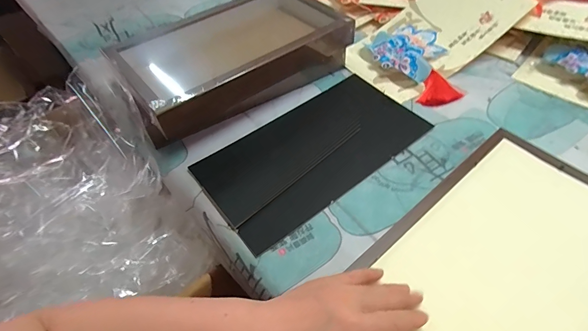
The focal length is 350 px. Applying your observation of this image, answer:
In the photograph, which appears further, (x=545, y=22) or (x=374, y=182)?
(x=545, y=22)

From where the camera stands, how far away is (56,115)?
72.2 cm

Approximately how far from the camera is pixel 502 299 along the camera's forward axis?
0.333 metres

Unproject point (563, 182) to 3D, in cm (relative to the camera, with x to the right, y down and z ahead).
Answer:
(31.7, 2.0, 40.4)

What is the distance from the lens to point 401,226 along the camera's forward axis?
0.377 metres

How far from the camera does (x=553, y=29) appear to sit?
0.592 m

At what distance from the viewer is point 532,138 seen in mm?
505

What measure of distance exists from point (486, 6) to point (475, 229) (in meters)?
0.456

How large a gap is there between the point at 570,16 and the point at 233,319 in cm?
71.8

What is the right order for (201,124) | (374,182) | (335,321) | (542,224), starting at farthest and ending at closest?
(201,124)
(374,182)
(542,224)
(335,321)

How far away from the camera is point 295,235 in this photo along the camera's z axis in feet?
1.394

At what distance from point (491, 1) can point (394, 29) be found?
0.567 ft

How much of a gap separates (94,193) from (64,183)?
0.173ft

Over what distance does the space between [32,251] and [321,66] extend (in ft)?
1.701

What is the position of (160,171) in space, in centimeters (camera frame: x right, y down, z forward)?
(-18.9, 0.8, 51.2)

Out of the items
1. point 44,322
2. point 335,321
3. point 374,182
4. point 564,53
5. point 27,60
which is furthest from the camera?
point 27,60

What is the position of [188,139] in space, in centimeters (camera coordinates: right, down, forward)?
(-16.0, -3.9, 54.6)

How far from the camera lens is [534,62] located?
2.006 ft

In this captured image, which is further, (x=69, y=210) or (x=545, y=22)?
(x=545, y=22)

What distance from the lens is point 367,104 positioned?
55.8 centimetres

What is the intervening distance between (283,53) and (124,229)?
1.247 ft

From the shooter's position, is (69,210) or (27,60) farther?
(27,60)

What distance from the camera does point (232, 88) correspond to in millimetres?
498
